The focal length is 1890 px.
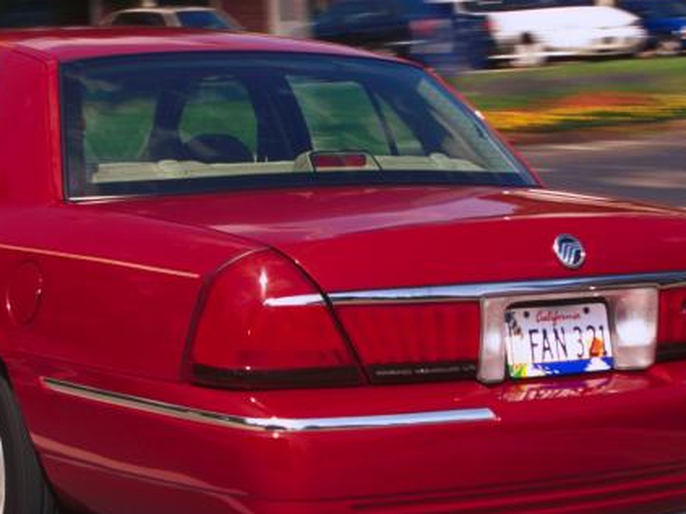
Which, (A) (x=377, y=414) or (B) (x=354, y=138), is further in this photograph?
(B) (x=354, y=138)

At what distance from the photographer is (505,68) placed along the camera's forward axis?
41.1 m

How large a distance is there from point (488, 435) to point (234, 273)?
707 mm

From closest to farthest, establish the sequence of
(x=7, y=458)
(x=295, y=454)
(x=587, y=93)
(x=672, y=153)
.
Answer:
(x=295, y=454)
(x=7, y=458)
(x=672, y=153)
(x=587, y=93)

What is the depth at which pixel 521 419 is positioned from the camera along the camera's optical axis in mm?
4487

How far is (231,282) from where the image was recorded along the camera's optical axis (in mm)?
4400

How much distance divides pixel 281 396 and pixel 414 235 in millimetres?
547

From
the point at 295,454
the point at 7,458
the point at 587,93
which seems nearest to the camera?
the point at 295,454

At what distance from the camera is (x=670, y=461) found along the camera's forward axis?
476 cm

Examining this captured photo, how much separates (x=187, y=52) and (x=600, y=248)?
1605 mm

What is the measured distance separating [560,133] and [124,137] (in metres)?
18.3

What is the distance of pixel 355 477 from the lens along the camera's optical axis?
14.2 feet

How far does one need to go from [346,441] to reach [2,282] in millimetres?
1214

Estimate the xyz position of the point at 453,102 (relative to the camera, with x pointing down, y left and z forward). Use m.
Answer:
(-0.49, -0.35, 6.10)

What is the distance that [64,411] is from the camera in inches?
188

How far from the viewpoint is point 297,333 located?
14.4 ft

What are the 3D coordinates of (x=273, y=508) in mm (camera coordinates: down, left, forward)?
(575, 159, 4300)

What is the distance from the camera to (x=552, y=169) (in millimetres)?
19038

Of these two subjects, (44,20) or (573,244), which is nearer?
(573,244)

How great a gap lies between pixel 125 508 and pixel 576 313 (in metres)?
1.22

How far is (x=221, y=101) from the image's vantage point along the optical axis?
564 cm

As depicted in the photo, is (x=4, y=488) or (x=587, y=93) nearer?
(x=4, y=488)

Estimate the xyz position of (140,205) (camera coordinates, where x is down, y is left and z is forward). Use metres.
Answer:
(-0.14, 0.54, 5.02)
